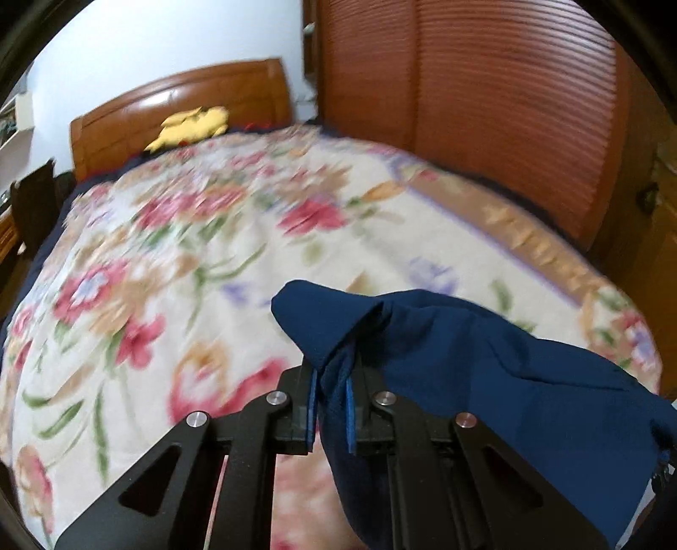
[request] If you measured from the camera, would pixel (488, 211) or pixel (247, 102) be closer?
[reply] Pixel (488, 211)
[request] How far is pixel (243, 368) from me, looking through this camera?
[reply] 25.8 centimeters
[request] How far is pixel (129, 166) from where the picture was taken?
[reply] 91.4 centimeters
[request] Find the depth of pixel (478, 258).
[reply] 37.7 centimeters
